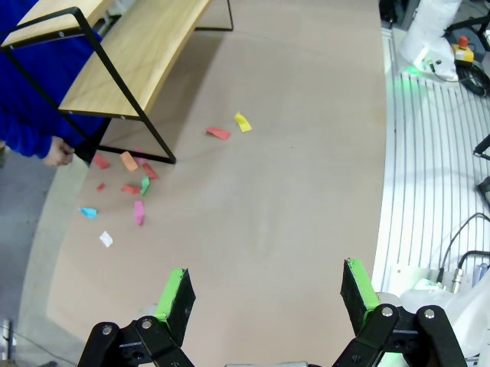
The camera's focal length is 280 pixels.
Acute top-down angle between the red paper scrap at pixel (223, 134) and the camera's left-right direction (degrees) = 23 deg
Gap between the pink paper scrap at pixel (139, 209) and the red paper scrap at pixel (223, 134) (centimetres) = 18.7 cm
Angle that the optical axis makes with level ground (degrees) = 68 deg
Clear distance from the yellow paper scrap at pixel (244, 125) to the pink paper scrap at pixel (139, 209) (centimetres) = 23.7 cm
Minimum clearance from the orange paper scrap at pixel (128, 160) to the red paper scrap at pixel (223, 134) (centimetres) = 15.6 cm
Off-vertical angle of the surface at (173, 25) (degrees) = 89 deg
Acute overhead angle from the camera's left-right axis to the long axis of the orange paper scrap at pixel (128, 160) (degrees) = 52 deg
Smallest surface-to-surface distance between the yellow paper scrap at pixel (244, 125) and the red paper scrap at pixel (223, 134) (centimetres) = 2.1 cm
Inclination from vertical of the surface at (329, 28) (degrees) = 90 deg
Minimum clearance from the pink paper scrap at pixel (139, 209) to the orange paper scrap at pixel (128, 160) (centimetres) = 6.6 cm
